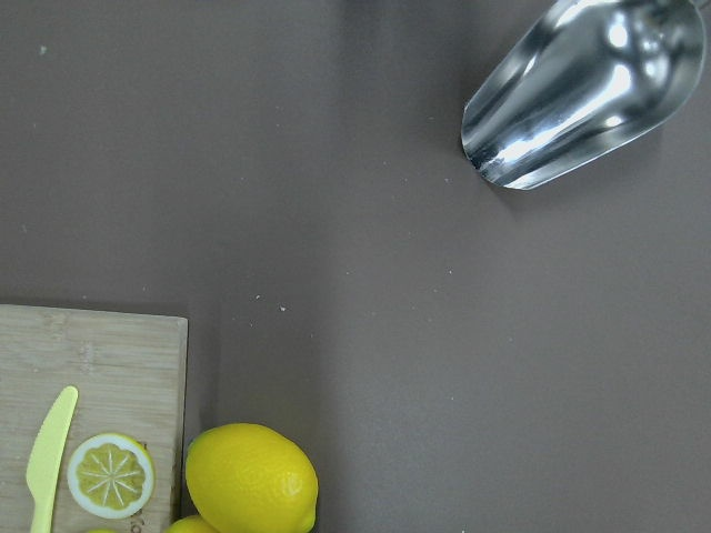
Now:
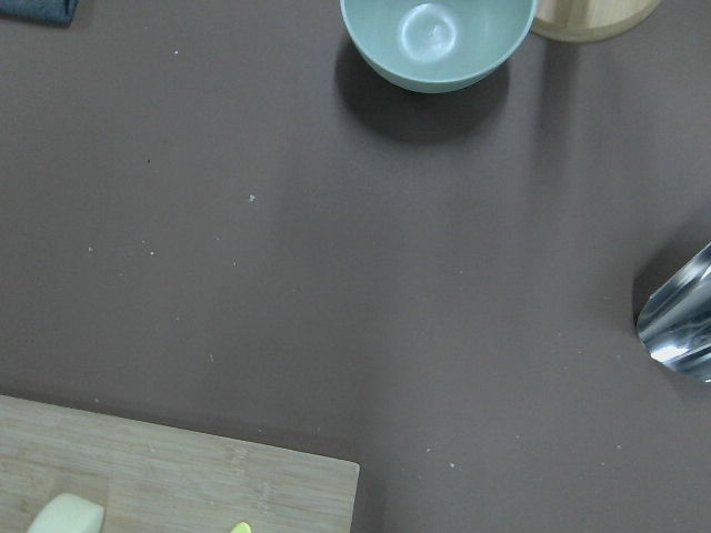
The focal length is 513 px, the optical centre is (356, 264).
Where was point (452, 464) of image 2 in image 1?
[283, 308]
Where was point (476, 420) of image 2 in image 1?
[303, 261]
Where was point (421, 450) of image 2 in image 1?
[250, 297]
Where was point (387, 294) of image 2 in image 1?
[199, 139]
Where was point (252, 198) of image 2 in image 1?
[43, 49]
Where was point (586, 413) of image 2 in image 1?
[415, 241]
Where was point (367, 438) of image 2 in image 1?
[194, 291]
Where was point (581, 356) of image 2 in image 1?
[408, 183]
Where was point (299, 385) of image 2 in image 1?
[118, 246]
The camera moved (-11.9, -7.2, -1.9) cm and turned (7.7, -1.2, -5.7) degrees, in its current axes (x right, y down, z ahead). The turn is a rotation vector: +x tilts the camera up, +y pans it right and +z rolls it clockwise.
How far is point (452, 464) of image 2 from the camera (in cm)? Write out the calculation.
Match in image 1: (283, 308)
Lens distortion: small
Without the rotation = (283, 308) rotated by (-7.7, 1.2, 5.7) degrees = (285, 371)
Parallax in x = 285 − 452 = -167 px
Pixels from centre = 285 − 356 = -71 px
Depth = (focal length × move right − pixels from centre × move ahead) ÷ parallax = (513 × (-11.9) − (-71) × (-1.9)) ÷ (-167) = (-6104.7 − 134.9) ÷ (-167) = -6239.6 ÷ (-167) = 37.4 cm
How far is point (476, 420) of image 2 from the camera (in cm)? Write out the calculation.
Match in image 1: (303, 261)
Lens distortion: small
Without the rotation = (303, 261) rotated by (-7.7, 1.2, 5.7) degrees = (311, 325)
Parallax in x = 311 − 476 = -165 px
Pixels from centre = 311 − 356 = -45 px
Depth = (focal length × move right − pixels from centre × move ahead) ÷ parallax = (513 × (-11.9) − (-45) × (-1.9)) ÷ (-165) = (-6104.7 − 85.5) ÷ (-165) = -6190.2 ÷ (-165) = 37.5 cm
